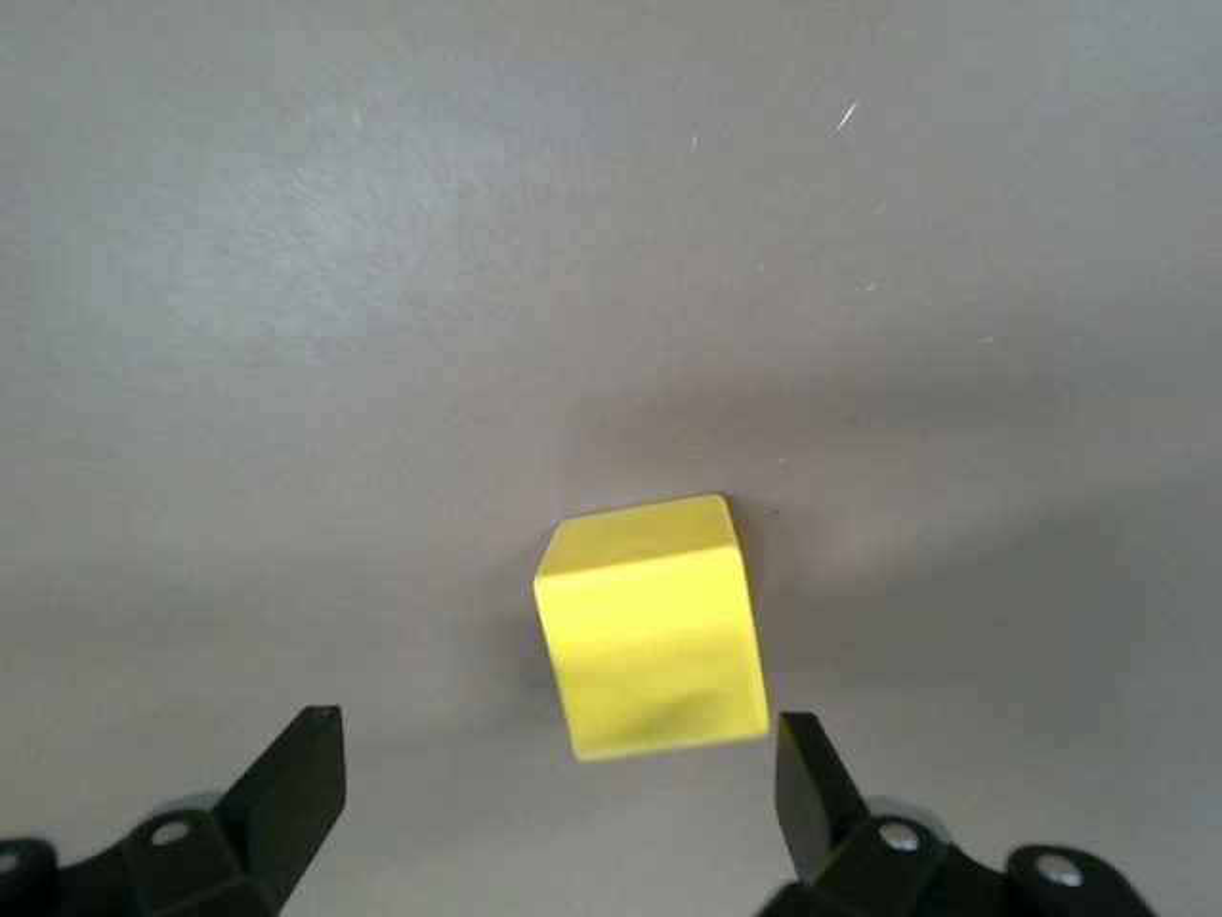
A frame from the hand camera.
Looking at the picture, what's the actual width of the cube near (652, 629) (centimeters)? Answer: Looks like 4.9 centimeters.
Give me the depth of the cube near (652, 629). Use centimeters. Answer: Around 17.3 centimeters.
